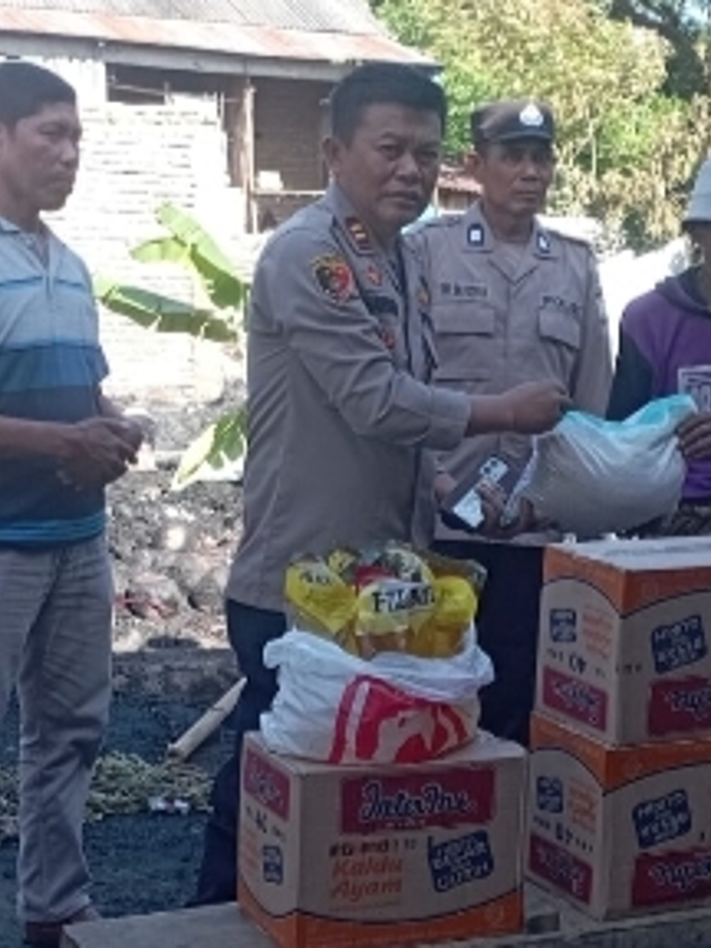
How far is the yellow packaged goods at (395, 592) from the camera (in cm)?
301.4
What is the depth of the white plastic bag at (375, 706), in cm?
295.7
